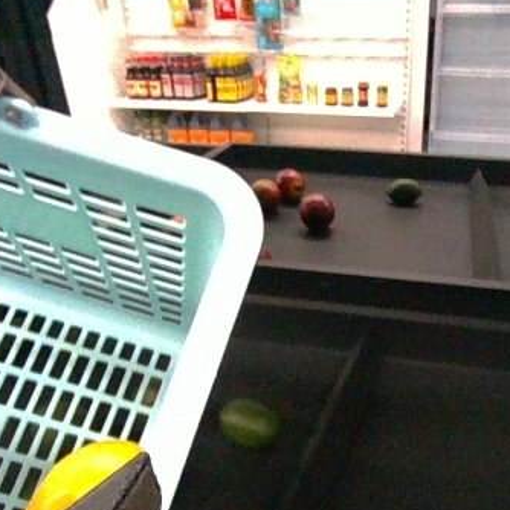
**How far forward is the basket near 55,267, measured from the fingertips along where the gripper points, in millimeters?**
312 mm

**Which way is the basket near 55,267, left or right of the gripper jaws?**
left

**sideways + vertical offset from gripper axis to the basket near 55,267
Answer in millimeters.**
left 212 mm, down 103 mm

